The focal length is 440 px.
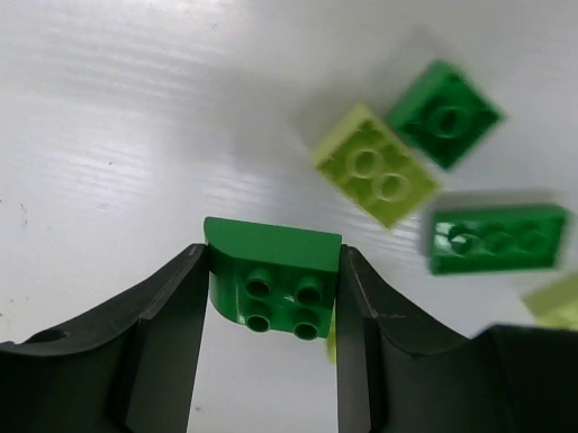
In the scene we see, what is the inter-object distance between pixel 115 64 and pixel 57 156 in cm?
5.2

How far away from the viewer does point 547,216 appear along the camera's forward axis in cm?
20.6

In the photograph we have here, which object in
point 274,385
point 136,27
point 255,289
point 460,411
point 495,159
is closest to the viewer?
point 460,411

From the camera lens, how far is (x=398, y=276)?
9.24 inches

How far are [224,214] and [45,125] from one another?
0.089m

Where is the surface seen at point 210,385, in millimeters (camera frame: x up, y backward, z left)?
(-102, -268, 47)

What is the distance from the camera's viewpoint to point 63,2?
168 mm

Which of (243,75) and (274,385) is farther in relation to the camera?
(274,385)

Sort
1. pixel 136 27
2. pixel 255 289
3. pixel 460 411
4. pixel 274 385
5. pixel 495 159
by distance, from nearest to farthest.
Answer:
pixel 460 411
pixel 255 289
pixel 136 27
pixel 495 159
pixel 274 385

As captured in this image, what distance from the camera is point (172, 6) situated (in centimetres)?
17.0

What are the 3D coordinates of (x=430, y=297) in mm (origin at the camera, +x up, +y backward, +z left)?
(-44, -242, -77)

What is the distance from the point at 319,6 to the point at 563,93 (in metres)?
0.114

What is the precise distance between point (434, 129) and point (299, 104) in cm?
5.7

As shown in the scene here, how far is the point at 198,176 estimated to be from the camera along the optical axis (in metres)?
0.204

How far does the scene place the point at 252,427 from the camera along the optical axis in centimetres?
28.8

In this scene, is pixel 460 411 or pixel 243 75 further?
pixel 243 75

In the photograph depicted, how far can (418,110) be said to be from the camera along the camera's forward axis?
173 mm

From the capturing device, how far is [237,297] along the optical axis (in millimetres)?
146

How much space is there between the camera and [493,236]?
0.694 ft

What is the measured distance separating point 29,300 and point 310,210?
159mm

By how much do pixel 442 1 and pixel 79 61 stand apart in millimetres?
149

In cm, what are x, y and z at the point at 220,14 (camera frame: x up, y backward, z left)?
(8.0, -17.3, 2.7)

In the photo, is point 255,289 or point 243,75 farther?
point 243,75
